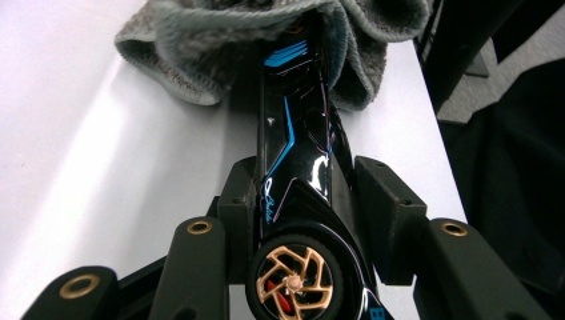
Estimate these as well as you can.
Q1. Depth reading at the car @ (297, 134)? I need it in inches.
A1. 3.4 inches from the camera.

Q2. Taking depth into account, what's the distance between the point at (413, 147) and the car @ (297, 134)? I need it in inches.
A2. About 4.3 inches apart.

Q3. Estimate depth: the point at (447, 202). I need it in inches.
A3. I'd estimate 6.0 inches.

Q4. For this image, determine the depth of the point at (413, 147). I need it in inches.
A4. The depth is 6.6 inches.

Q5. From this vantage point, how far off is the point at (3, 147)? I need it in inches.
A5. Roughly 5.5 inches.

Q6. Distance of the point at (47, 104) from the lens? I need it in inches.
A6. That's 6.0 inches.

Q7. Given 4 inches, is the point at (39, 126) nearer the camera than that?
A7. Nope

